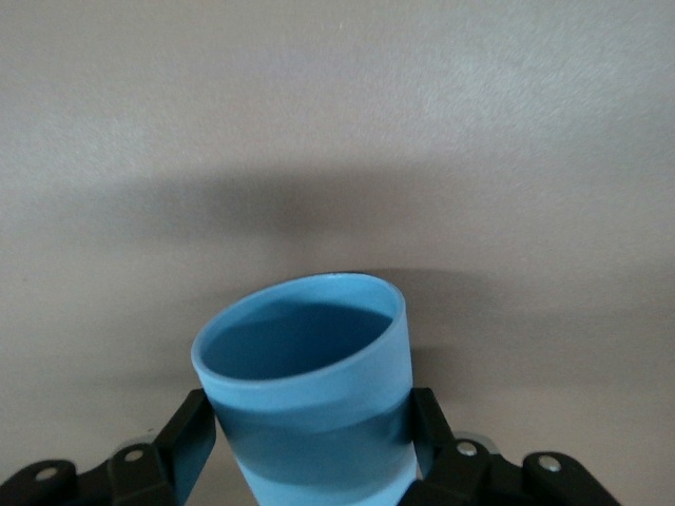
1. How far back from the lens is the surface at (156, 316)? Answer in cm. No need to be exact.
19 cm
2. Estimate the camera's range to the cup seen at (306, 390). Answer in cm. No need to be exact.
12 cm
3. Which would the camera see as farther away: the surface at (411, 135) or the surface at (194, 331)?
The surface at (194, 331)
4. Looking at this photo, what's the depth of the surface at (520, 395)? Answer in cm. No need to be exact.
18 cm
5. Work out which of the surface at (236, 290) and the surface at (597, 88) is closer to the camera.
The surface at (597, 88)
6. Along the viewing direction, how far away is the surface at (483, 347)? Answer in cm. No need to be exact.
18 cm
